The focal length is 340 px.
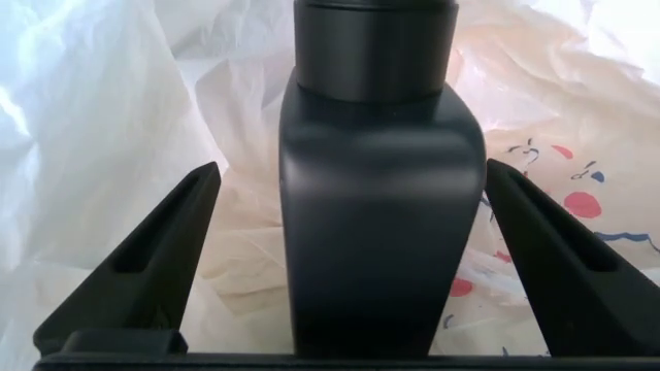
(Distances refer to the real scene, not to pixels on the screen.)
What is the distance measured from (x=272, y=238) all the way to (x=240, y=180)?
3.7 centimetres

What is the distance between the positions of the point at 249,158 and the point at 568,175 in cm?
18.2

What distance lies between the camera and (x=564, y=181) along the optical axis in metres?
0.194

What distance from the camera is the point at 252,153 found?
0.586 feet

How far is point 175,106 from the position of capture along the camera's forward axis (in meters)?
0.168

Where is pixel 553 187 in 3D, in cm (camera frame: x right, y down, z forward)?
(12.8, 0.1, 19.3)

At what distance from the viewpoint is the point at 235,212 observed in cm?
17.4

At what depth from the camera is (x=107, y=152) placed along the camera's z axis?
0.519ft

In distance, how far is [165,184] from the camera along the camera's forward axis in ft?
0.560

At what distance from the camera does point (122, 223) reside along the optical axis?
0.158 m

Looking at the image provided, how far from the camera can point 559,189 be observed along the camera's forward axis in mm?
192

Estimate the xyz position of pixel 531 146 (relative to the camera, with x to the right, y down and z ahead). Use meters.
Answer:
(0.122, -0.024, 0.204)

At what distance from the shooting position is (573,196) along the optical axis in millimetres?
189

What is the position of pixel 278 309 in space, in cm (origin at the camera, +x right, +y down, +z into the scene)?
(-2.1, 5.1, 14.0)
